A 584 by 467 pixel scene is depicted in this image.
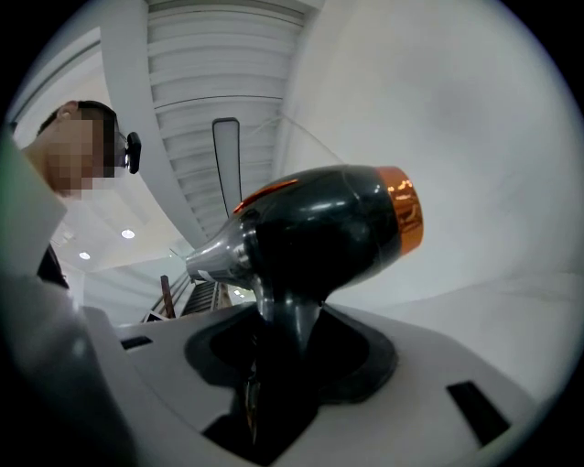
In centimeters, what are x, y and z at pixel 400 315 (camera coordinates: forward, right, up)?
(59.0, 61.0, -46.5)

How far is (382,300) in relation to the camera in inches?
29.04

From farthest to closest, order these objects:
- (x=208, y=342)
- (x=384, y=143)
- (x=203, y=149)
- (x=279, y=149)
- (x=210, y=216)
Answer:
(x=210, y=216)
(x=279, y=149)
(x=203, y=149)
(x=384, y=143)
(x=208, y=342)

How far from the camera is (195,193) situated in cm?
143.0

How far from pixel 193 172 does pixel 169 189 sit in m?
0.300

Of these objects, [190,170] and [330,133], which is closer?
[330,133]

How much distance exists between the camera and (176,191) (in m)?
1.194

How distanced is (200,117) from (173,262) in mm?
4497

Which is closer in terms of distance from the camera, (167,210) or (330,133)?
(330,133)

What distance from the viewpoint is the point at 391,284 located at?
2.163 ft

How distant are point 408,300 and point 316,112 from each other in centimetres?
129.8

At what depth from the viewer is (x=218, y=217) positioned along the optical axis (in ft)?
6.467

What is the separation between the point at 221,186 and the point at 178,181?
1.912 feet

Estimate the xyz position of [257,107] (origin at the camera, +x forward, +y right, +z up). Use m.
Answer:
(0.992, -0.320, 1.161)

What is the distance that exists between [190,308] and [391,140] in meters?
4.469

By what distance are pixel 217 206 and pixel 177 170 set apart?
0.746 meters

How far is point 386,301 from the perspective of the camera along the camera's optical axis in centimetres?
70.6

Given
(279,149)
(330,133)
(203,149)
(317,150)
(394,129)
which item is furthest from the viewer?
(279,149)

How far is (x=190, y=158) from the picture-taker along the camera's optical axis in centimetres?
108.3

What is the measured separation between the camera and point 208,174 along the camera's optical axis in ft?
4.363

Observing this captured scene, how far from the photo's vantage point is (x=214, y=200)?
5.481ft

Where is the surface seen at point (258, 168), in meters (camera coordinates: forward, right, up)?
(1.601, -0.417, 0.803)
